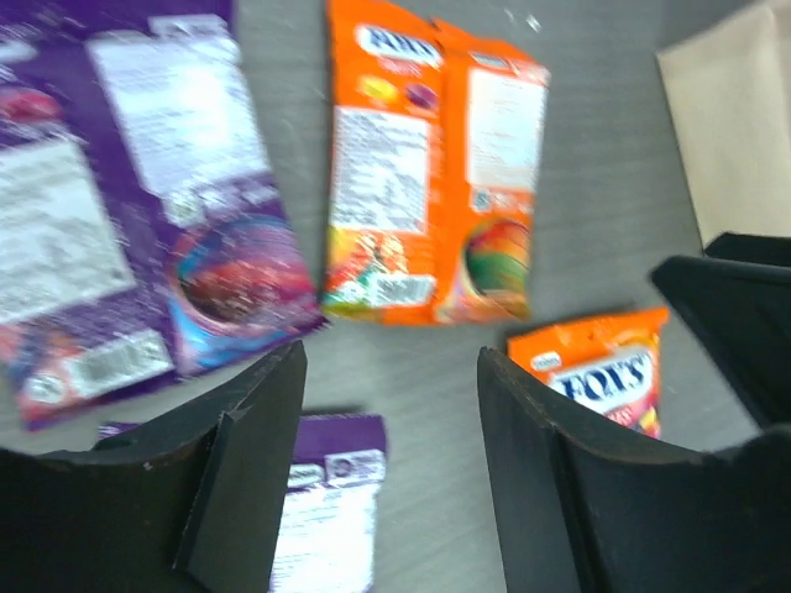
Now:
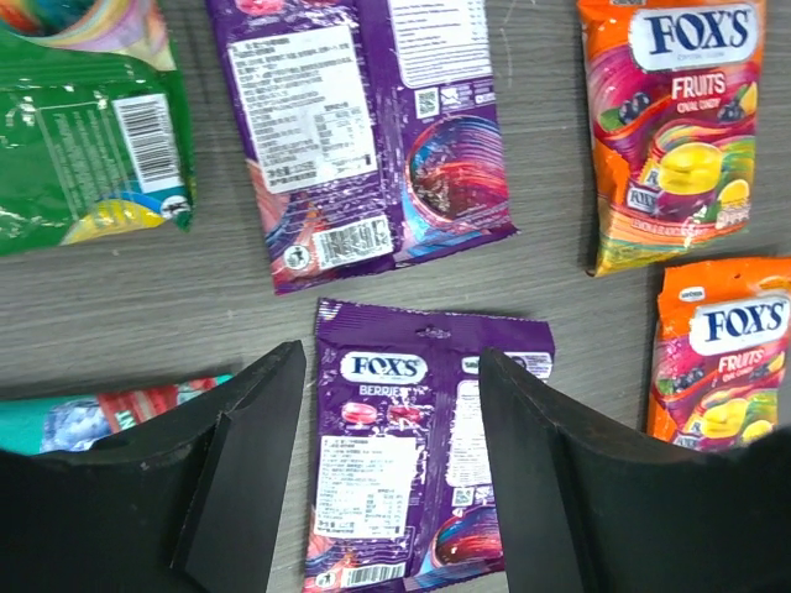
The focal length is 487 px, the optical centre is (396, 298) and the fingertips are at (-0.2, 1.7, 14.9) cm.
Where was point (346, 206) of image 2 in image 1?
[101, 327]
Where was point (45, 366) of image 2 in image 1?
out of view
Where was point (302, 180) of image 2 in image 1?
[35, 306]
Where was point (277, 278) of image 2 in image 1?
[23, 414]
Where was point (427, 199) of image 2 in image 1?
[203, 307]
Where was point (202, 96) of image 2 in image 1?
out of view
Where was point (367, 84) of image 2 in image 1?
[102, 197]
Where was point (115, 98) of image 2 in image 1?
out of view
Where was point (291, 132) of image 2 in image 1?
[12, 256]
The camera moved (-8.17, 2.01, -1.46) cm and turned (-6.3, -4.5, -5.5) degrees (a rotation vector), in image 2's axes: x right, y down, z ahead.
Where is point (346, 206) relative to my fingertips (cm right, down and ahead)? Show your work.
Match in image 1: (101, 327)
Lens distortion: small
Corrected for the turn = (101, 327) rotated by (6.3, 4.5, 5.5) degrees = (151, 248)
Disparity in x = 151 - 346 = -195 px
Pixels from centre = 151 - 396 = -245 px
Depth = (focal length * move right - pixels from centre * move ahead) / disparity = (487 * (-8.17) - (-245) * (-1.46)) / (-195) = (-3978.79 - 357.7) / (-195) = -4336.49 / (-195) = 22.2 cm
Right of the camera = (x - centre x) * depth / focal length = (346 - 396) * 22.2 / 487 = -2.3 cm
Down from the camera = (y - centre y) * depth / focal length = (206 - 298) * 22.2 / 487 = -4.2 cm
From the fingertips = (right, down, depth) - fingertips = (-2.3, -4.2, 22.2) - (-0.2, 1.7, 14.9) = (-2.1, -5.9, 7.3) cm
Between the fingers? no
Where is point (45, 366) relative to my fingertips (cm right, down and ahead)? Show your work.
Match in image 1: out of view, so can't triangulate
Estimated depth: about 21.1 cm
Right of the camera: about -15.5 cm
Down from the camera: about 3.0 cm
From the fingertips = (right, down, depth) - fingertips = (-15.5, 3.0, 21.1) - (-0.2, 1.7, 14.9) = (-15.3, 1.3, 6.2) cm
Between the fingers? no
